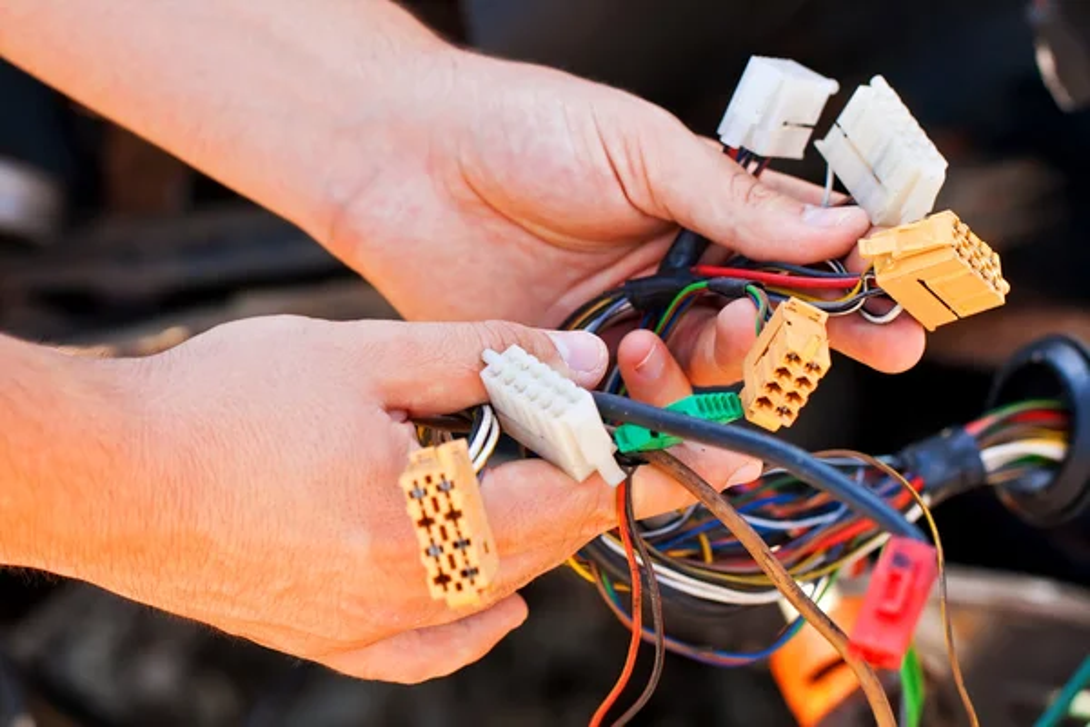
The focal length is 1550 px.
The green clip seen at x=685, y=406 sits 19 inches from the camera.
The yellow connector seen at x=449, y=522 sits 17 inches from the camera.
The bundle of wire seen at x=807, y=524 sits 22 inches from the camera.
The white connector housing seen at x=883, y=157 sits 21 inches from the camera.
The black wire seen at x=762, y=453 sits 17 inches from the camera.
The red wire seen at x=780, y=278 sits 21 inches from the camera.
